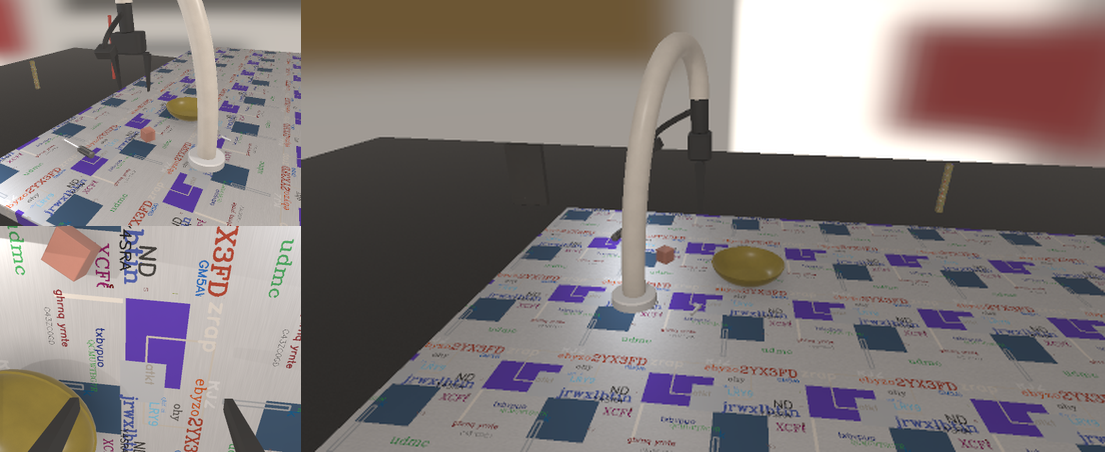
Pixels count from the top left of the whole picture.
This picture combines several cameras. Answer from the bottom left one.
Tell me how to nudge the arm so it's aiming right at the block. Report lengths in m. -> left 0.068, up 0.086
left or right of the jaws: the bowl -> left
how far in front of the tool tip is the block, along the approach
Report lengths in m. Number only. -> 0.083
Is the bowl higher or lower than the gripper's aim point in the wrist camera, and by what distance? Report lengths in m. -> down 0.110
